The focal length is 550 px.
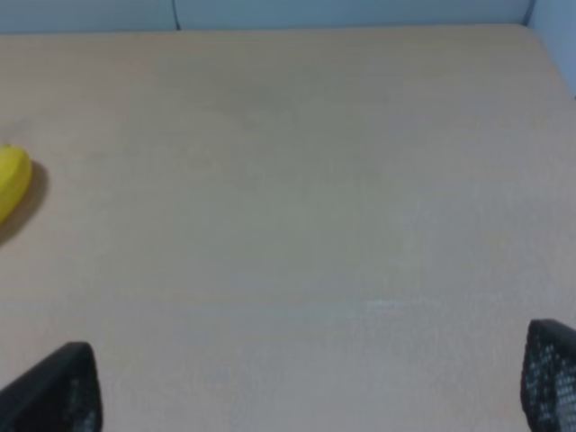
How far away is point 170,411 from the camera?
1.173ft

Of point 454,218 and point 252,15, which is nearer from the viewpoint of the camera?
point 454,218

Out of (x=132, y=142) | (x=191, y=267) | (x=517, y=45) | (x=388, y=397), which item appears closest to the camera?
(x=388, y=397)

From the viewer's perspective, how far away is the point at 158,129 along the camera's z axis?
54.4cm

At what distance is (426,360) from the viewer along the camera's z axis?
0.381 metres

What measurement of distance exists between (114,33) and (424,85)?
36.7 cm

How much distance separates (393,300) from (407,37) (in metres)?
0.375

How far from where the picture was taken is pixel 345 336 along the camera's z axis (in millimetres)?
393

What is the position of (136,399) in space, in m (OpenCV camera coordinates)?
(-0.101, 0.120, 0.363)

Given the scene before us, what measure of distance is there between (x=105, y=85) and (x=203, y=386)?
0.364m

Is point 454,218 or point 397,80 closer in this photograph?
point 454,218

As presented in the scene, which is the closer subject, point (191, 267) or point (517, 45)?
point (191, 267)

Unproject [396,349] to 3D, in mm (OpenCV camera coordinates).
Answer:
(75, 93, 386)

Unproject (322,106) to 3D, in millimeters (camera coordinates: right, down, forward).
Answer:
(34, -114, 569)

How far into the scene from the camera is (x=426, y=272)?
430mm

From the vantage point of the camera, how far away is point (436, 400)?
362 millimetres

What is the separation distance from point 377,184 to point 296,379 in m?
0.199

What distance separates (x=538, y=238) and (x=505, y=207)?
0.039 m

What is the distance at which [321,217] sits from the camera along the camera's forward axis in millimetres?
468

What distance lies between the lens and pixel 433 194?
486mm

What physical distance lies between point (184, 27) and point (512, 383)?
1.767 feet

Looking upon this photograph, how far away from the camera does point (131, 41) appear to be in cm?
65.1

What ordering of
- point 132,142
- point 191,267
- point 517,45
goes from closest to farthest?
1. point 191,267
2. point 132,142
3. point 517,45
